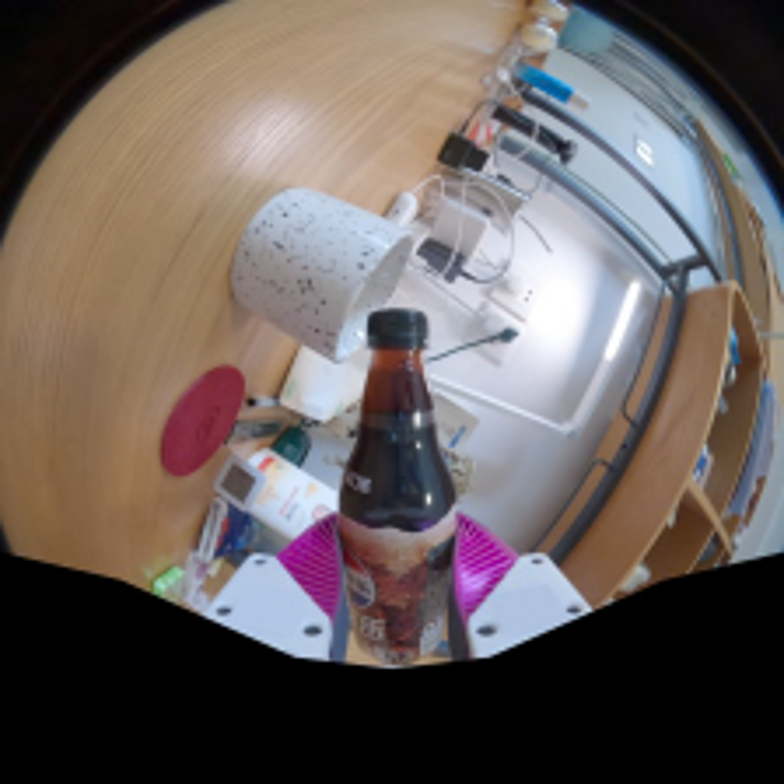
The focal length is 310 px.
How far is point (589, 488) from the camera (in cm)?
46.6
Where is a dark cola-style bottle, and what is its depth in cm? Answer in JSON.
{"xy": [397, 523], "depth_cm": 9.8}
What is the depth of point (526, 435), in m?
0.534
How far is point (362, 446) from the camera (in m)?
0.107
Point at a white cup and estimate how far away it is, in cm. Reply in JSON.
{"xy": [313, 264], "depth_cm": 11.5}
